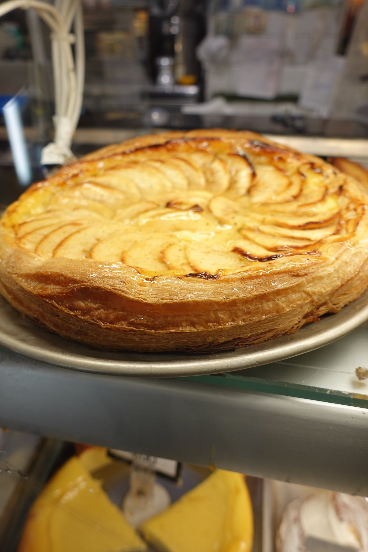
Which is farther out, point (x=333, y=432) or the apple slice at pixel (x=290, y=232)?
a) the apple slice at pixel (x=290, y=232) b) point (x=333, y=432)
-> a
